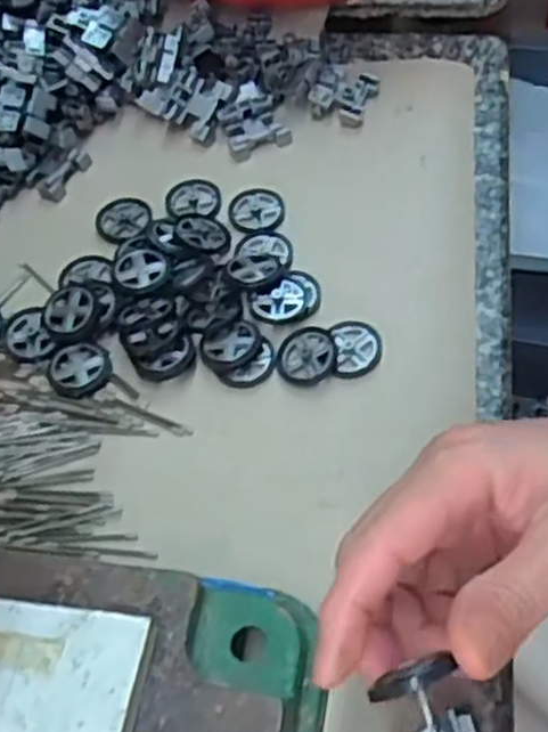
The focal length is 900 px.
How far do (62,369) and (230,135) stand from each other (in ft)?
0.529

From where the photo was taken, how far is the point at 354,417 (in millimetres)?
372

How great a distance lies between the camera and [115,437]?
38.1cm

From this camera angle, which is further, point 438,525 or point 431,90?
point 431,90

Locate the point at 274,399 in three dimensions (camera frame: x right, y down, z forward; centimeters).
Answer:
(0.0, 1.4, 38.4)

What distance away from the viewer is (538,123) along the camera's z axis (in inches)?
46.69

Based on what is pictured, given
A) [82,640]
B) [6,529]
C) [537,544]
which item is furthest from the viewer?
[6,529]

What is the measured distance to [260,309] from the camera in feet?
1.319

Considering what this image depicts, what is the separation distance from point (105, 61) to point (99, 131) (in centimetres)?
3.8

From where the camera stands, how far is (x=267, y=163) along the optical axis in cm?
46.6

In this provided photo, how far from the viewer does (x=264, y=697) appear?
0.276m

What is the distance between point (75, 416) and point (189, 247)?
0.313ft

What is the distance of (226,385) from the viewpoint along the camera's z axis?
1.272 feet

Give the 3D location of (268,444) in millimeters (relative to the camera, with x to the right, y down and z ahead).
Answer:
(-2, 32, 373)

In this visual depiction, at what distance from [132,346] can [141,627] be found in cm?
14.7

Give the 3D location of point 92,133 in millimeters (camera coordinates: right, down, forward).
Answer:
(-97, -126, 490)

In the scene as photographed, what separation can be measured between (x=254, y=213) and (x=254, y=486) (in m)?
0.147

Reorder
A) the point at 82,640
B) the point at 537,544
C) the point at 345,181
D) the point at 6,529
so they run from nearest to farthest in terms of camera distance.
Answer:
the point at 537,544 → the point at 82,640 → the point at 6,529 → the point at 345,181

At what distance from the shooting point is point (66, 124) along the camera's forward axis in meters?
0.474

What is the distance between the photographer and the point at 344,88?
474 mm

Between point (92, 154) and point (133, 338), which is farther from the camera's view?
point (92, 154)

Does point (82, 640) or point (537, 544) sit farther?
point (82, 640)

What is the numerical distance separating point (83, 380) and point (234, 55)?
0.207 metres
